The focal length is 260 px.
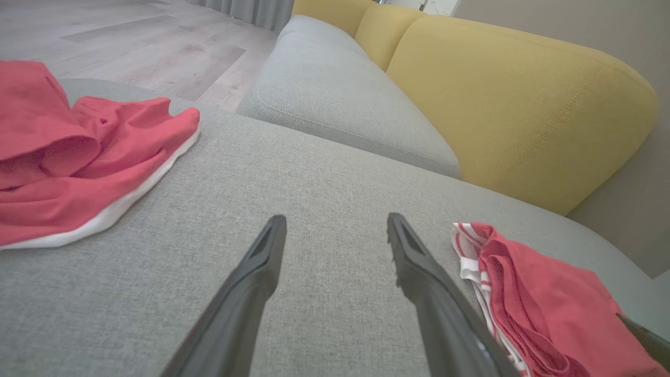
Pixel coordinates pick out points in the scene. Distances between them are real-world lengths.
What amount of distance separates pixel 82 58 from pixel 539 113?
5.514 feet

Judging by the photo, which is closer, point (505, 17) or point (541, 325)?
point (541, 325)

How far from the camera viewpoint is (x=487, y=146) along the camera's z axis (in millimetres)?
652

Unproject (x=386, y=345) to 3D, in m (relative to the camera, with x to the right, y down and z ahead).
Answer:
(0.033, 0.094, 0.162)

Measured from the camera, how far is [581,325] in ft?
0.602

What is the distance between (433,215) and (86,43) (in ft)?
5.825

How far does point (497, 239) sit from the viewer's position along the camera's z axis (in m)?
0.213

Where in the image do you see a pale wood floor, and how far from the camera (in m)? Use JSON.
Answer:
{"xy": [131, 42], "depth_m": 1.356}

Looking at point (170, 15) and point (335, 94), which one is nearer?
point (335, 94)

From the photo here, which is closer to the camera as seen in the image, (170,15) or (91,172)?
(91,172)

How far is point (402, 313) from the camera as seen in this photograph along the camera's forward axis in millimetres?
183

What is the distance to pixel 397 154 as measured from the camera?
58.1 cm

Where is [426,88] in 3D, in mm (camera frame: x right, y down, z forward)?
(359, -439, 1000)

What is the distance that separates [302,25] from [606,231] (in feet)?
6.014

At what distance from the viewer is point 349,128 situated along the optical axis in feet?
1.795

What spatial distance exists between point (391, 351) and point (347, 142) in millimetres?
446

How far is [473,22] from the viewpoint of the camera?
91.9cm

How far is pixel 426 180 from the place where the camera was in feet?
1.254
